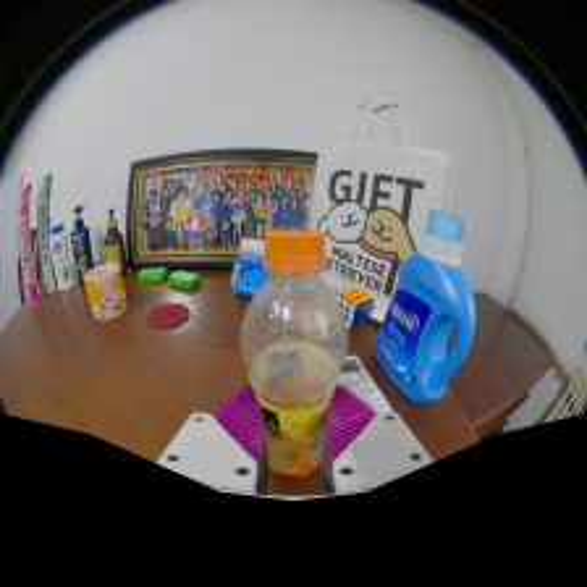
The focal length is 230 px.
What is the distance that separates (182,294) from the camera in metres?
0.494

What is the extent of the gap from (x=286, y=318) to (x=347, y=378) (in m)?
0.245

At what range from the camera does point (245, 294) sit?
1.631ft

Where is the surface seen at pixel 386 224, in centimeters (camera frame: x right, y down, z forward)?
(16.9, -12.6, 38.7)

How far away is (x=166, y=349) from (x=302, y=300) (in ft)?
1.051

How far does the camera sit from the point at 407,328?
0.281 m

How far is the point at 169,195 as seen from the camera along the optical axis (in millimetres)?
563

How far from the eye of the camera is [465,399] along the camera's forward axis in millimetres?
292

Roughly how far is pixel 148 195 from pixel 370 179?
2.061ft

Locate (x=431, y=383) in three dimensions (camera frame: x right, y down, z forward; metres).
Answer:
(0.180, 0.121, 0.245)

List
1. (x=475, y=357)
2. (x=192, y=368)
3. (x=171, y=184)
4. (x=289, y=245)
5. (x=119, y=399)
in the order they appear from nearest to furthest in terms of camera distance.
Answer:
(x=289, y=245) < (x=119, y=399) < (x=192, y=368) < (x=475, y=357) < (x=171, y=184)

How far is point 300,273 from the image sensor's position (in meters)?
0.088

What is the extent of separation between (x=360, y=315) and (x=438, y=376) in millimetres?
204

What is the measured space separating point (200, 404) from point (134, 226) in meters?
0.609

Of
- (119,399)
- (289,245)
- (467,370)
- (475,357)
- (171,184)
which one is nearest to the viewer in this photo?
(289,245)

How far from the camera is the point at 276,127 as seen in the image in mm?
571

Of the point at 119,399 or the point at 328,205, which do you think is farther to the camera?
the point at 328,205

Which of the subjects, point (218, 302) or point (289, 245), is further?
point (218, 302)

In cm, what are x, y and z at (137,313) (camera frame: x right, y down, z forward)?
(-33.4, 4.4, 40.0)

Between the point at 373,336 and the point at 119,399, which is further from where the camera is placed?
the point at 373,336

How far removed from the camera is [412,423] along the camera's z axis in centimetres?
22.7

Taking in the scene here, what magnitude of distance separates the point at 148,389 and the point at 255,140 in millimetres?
693

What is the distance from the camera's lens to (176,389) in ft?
0.821
